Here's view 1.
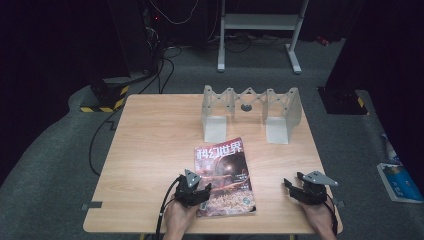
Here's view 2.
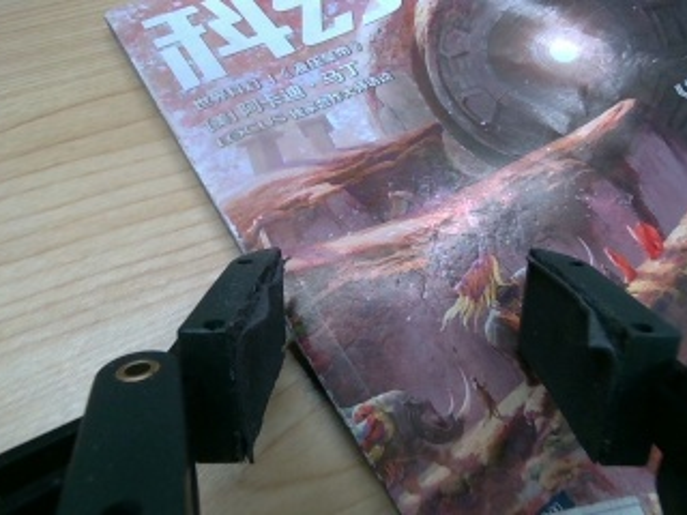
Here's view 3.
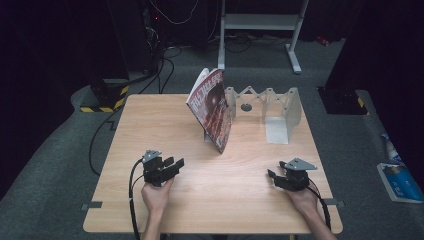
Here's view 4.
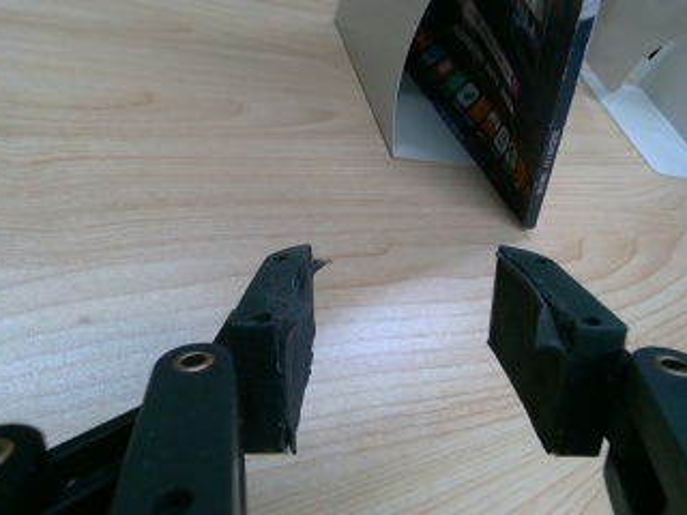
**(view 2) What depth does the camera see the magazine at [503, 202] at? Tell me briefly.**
Estimated at 12 cm.

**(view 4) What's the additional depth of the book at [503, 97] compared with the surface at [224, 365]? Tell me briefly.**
Around 19 cm deeper.

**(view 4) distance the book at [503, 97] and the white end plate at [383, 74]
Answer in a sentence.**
It's about 7 cm.

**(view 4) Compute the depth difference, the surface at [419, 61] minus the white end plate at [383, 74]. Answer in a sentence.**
My estimate is 6 cm.

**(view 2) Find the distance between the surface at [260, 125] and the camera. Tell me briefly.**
Depth: 13 cm.

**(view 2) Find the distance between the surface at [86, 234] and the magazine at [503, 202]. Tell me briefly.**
Roughly 11 cm.

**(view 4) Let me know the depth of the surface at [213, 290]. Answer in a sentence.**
Its depth is about 17 cm.

